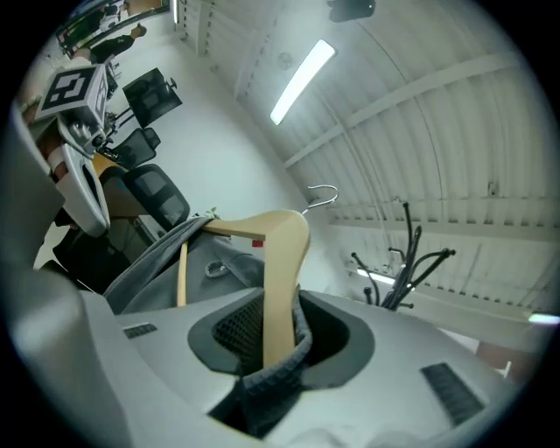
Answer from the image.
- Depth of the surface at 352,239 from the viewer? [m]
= 2.62
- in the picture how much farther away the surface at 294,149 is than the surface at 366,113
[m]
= 1.22
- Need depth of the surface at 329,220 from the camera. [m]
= 2.66
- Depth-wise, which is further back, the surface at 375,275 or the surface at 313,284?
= surface at 313,284
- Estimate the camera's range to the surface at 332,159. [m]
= 1.75
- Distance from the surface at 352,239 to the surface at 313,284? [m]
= 1.29
